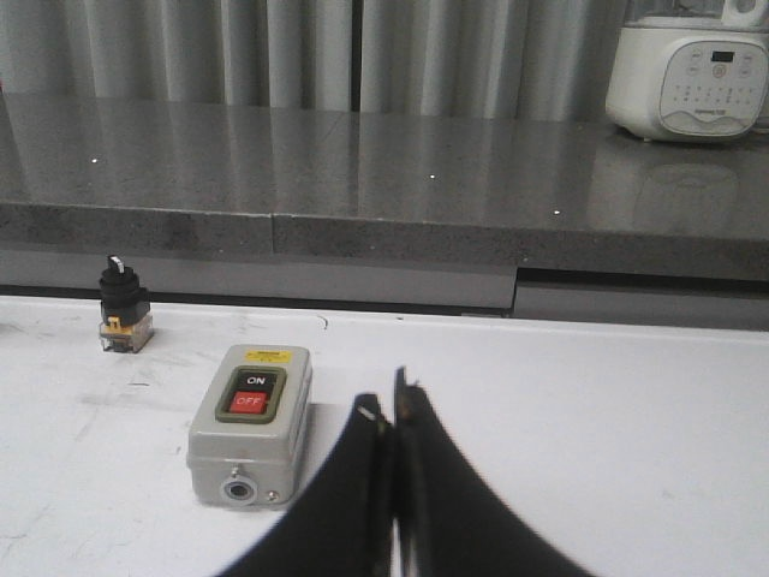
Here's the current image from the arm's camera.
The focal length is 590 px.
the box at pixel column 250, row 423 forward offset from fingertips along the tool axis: 177 millimeters
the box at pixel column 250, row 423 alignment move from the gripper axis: left: 76 millimeters and down: 119 millimeters
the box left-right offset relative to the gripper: left: 76 millimeters
